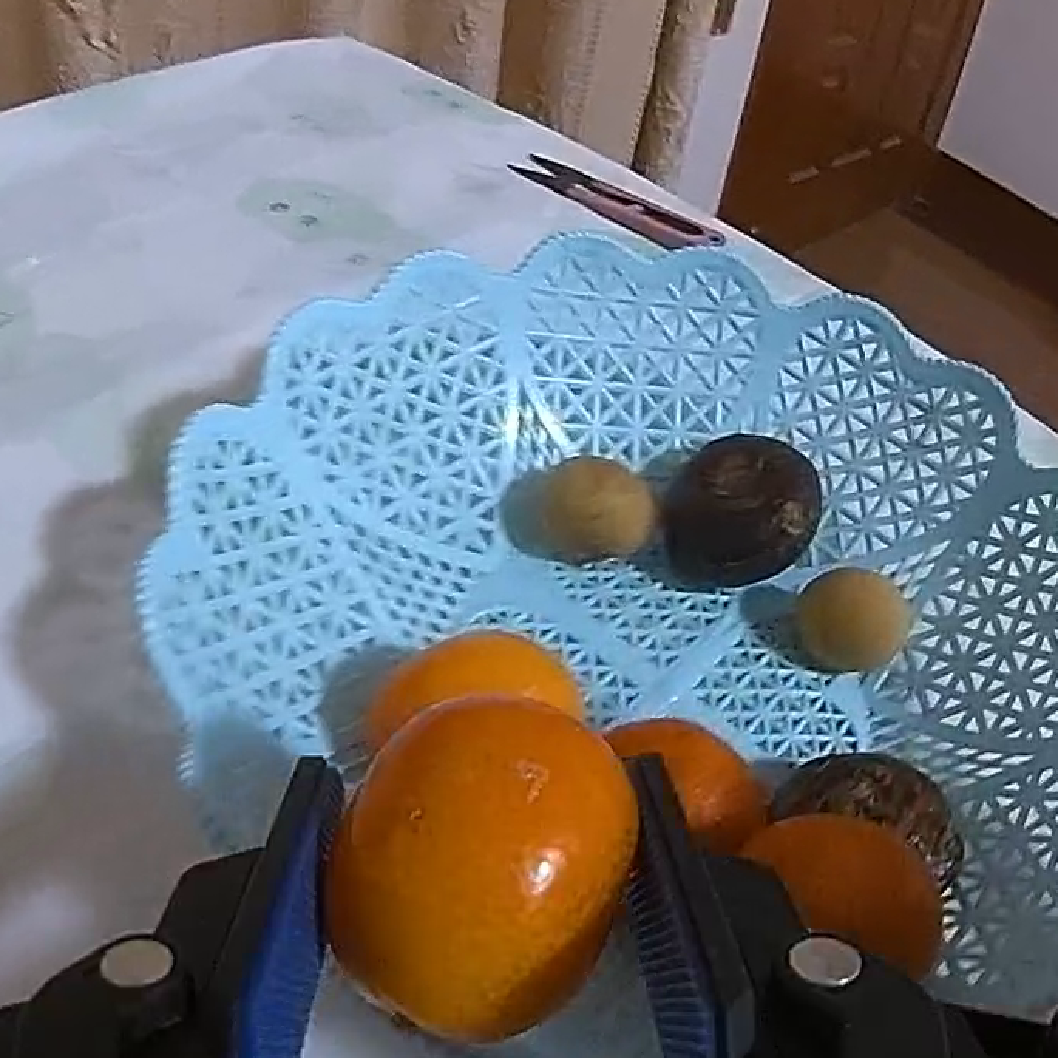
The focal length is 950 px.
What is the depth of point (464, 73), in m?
0.784
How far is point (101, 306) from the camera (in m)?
0.297
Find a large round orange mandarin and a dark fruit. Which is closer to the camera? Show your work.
Large round orange mandarin: at (476, 874), depth ≈ 9.2 cm
Dark fruit: at (742, 505), depth ≈ 22.2 cm
Compare the depths: 9.2 < 22.2
Closer: large round orange mandarin
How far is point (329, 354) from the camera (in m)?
0.213
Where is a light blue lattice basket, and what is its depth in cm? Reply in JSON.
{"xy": [331, 533], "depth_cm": 21.0}
